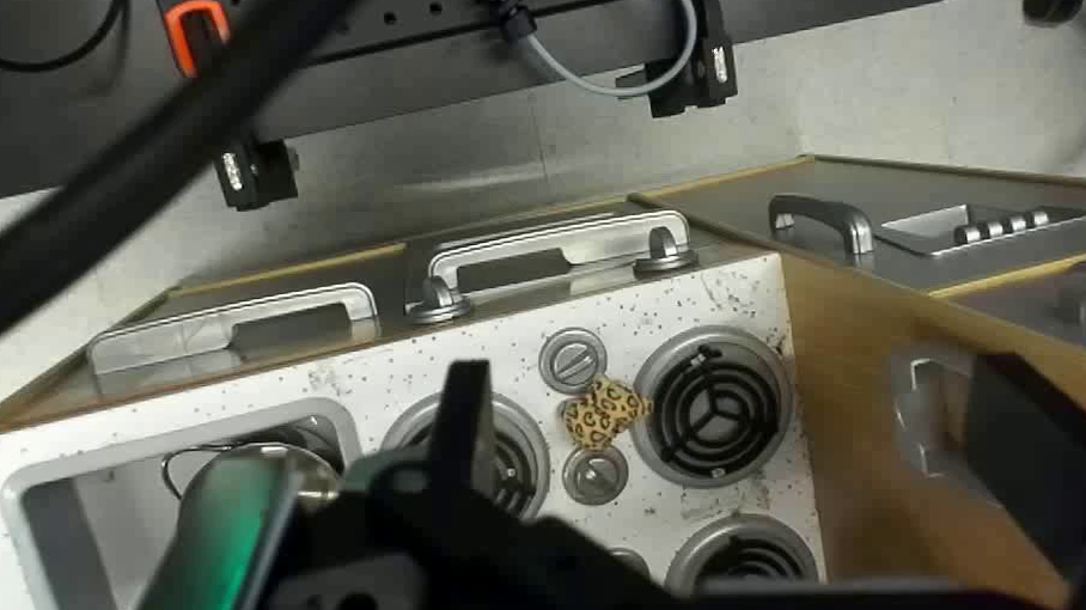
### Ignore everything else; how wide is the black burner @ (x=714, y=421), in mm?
It's about 99 mm across.

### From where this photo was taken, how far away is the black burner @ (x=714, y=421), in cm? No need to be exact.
Depth: 69 cm.

